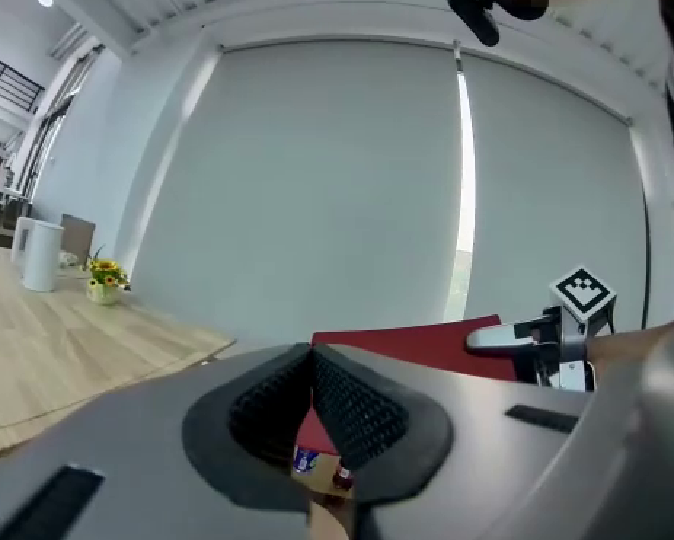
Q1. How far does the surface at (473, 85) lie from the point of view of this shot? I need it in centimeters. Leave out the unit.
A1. 91.6

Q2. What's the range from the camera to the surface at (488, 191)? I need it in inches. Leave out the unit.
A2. 36.2

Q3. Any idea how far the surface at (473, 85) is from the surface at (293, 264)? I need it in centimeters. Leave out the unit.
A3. 143.8

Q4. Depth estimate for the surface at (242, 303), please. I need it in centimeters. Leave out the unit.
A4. 101.5

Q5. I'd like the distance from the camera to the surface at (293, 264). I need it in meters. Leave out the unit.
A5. 1.000

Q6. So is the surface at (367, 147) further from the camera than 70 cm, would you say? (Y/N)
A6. Y.

